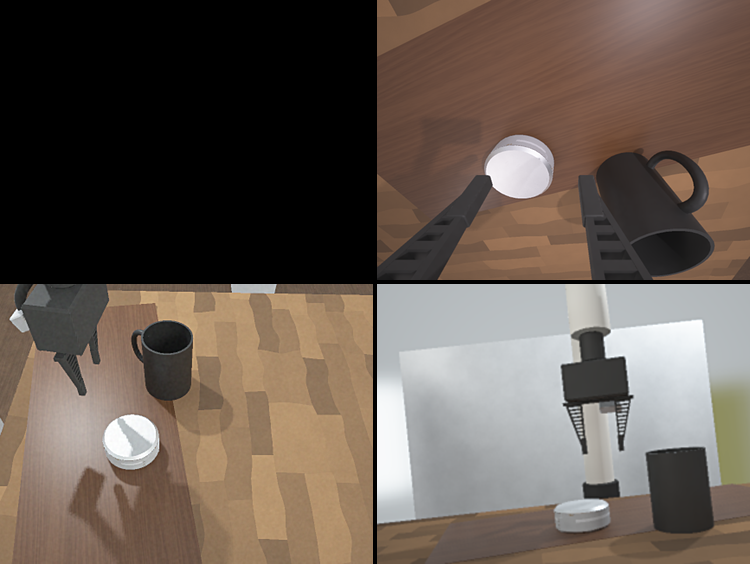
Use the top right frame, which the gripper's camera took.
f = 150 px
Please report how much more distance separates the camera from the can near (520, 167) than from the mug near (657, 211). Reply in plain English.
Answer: I'd say 5.0 cm.
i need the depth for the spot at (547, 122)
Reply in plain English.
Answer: 19.3 cm from the camera.
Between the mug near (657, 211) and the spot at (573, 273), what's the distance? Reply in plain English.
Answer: Just about 38.1 cm.
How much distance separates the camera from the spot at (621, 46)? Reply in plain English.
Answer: About 15.4 cm.
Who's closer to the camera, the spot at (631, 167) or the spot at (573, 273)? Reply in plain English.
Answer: The nearer one is the spot at (631, 167).
